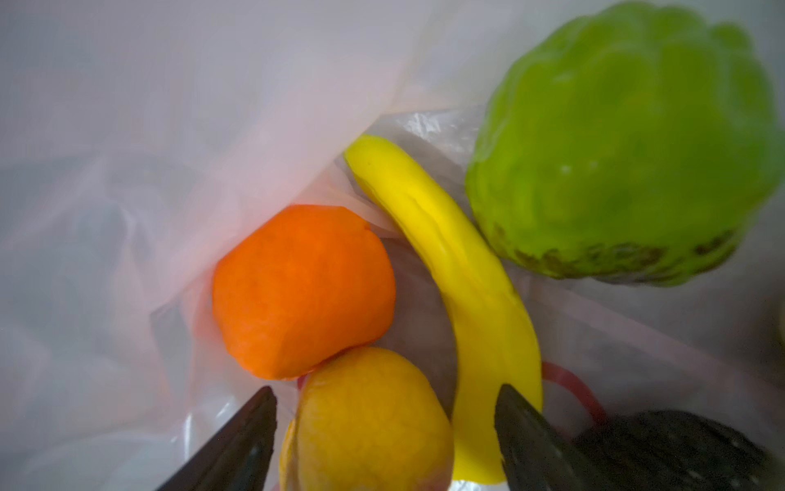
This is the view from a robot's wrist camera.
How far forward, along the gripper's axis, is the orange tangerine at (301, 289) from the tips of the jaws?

0.017 m

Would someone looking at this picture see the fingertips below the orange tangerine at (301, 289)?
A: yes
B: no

A

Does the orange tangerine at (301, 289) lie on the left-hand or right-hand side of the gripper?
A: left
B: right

A

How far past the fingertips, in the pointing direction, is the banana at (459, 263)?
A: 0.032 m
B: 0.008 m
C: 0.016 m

A

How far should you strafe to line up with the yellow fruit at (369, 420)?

left by 0.004 m

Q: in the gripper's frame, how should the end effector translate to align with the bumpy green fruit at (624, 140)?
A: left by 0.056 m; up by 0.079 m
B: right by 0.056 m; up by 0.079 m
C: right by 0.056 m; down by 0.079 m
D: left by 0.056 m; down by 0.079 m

B

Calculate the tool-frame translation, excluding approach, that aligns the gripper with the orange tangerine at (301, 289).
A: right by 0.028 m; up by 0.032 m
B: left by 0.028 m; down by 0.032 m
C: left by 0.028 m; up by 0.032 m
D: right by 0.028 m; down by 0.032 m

C

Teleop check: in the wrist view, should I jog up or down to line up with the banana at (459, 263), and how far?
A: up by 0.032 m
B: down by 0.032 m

A

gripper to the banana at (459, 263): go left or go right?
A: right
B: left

A

